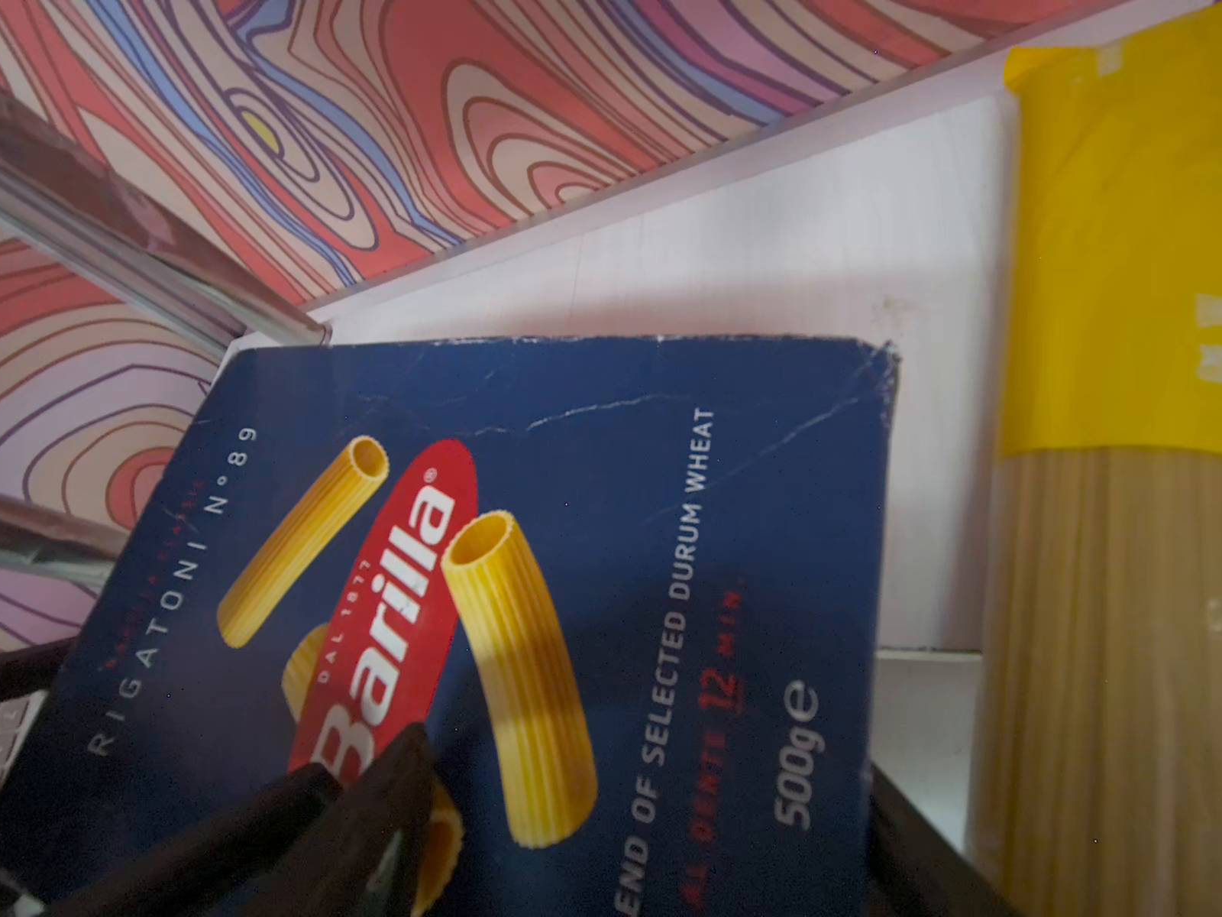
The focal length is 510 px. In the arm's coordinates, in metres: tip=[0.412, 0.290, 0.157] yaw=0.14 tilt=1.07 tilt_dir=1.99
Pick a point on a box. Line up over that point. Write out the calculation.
Box: at (670, 472)
Where the gripper would land: (602, 749)
Gap right in the image ≈ 0.019 m
Gap up in the image ≈ 0.045 m
Image right, in the arm's axes = (cos(yaw), sin(yaw)) = (cos(0.14), sin(0.14)) = (0.990, 0.140)
Image up, in the arm's axes = (-sin(yaw), cos(yaw)) = (-0.140, 0.990)
Move = gap right × image right + gap up × image up = 0.019 × (0.990, 0.140) + 0.045 × (-0.140, 0.990) = (0.013, 0.047) m
New position = tip + move = (0.412, 0.290) + (0.013, 0.047) = (0.425, 0.337) m
Length of the move = √(0.013² + 0.047²) = 0.049 m
Already lined up (within 0.02 m)? 0.049 ≥ 0.02, so no
